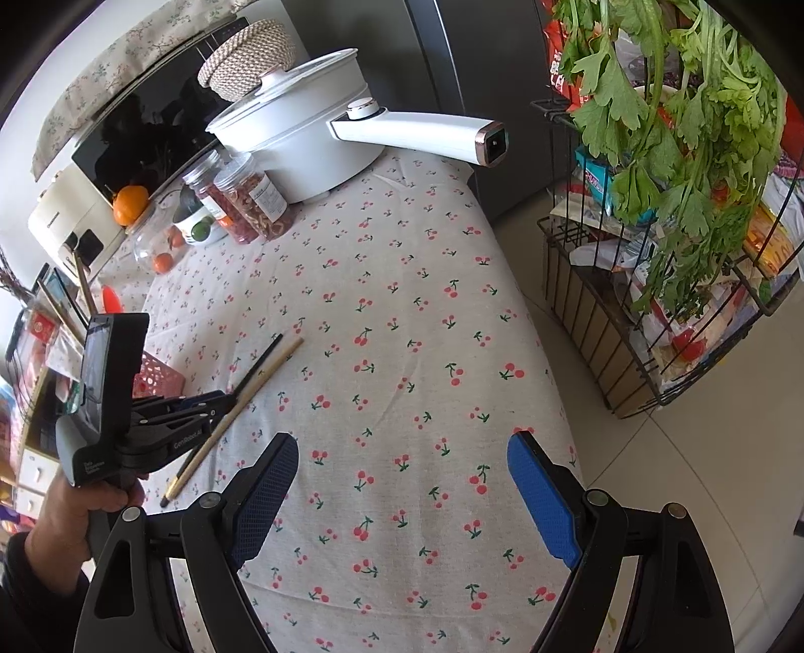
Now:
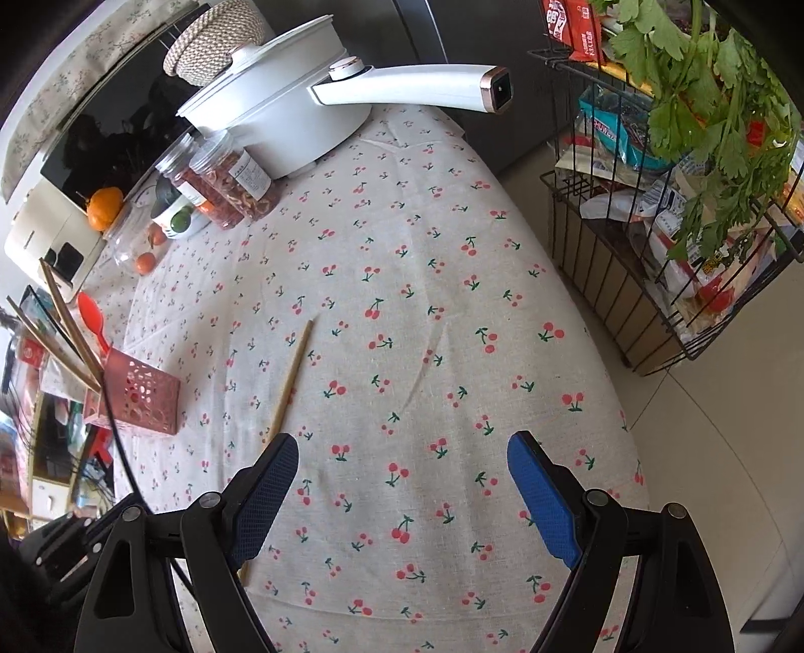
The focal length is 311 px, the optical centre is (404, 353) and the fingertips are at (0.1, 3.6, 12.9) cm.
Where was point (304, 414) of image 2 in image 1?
[293, 421]
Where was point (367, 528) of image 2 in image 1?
[333, 524]
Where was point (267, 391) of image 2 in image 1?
[263, 397]
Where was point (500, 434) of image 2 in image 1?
[455, 455]
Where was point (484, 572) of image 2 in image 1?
[428, 574]
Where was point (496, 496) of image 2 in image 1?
[446, 508]
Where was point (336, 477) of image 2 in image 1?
[313, 478]
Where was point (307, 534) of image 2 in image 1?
[282, 525]
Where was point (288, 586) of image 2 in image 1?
[259, 570]
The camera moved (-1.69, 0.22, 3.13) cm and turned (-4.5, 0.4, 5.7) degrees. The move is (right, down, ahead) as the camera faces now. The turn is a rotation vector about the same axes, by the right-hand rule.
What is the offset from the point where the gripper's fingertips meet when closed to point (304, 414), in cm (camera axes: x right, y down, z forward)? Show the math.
Match in image 1: (293, 421)
Lens distortion: small
Without the rotation = (293, 421) rotated by (4.5, -0.4, -5.7) degrees = (298, 407)
Shift in y = 407 - 414 = -7 px, too small to triangulate
Depth ~ 21.3 cm
Right of the camera ~ -7.2 cm
Down from the camera ~ 4.4 cm
Offset = (right, down, depth) - fingertips = (-7.2, 4.4, 21.3) - (0.1, 3.6, 12.9) = (-7.3, 0.8, 8.4) cm
Is that point where the fingertips would close? no
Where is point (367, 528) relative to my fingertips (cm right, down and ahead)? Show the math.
Match in image 1: (333, 524)
Lens distortion: too large to triangulate
Depth ~ 16.8 cm
Right of the camera ~ -2.3 cm
Down from the camera ~ 10.7 cm
Offset = (right, down, depth) - fingertips = (-2.3, 10.7, 16.8) - (0.1, 3.6, 12.9) = (-2.4, 7.1, 3.9) cm
Is that point where the fingertips would close? no
